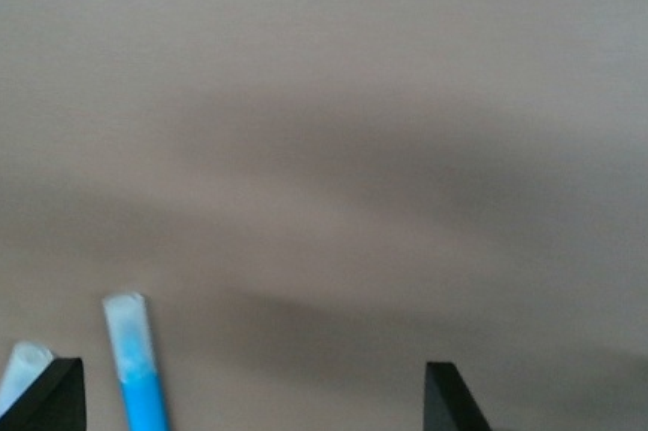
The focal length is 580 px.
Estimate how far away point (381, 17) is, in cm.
21.2
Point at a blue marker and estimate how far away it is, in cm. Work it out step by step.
Position in the image: (127, 321)
Endpoints: (127, 412), (163, 405)
Apparent size = √((163 - 127)² + (412 - 405)²) = 37 px
Real size ≈ 1.6 cm
Distance from the camera = focal length · real size / apparent size = 580 · 1.6 / 37 = 25.1 cm
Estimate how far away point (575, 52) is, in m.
0.21
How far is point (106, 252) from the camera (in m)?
0.24
